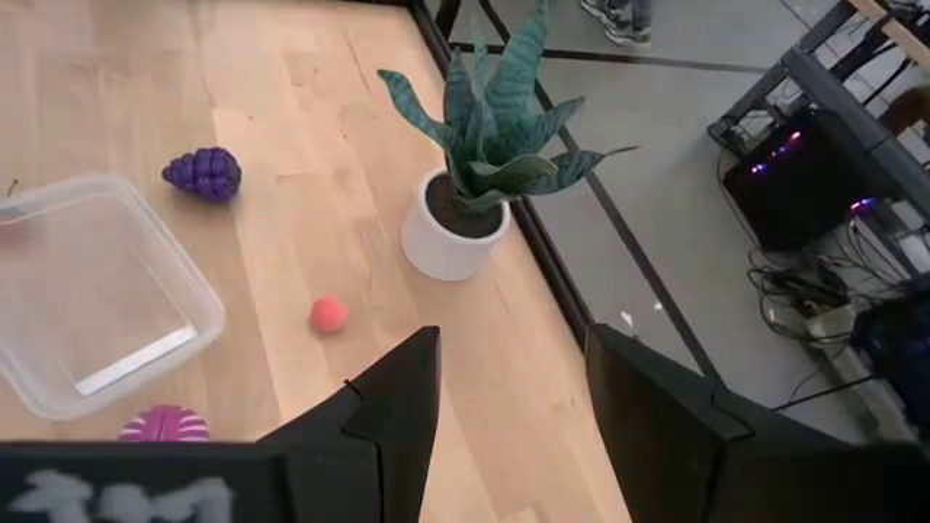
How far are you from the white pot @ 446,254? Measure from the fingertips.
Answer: 13.5 inches
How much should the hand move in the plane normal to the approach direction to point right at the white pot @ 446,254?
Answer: 1.2 inches to the left, 3.7 inches down
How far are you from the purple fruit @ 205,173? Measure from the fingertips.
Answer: 15.8 inches
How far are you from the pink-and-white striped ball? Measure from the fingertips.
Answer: 12.0 inches
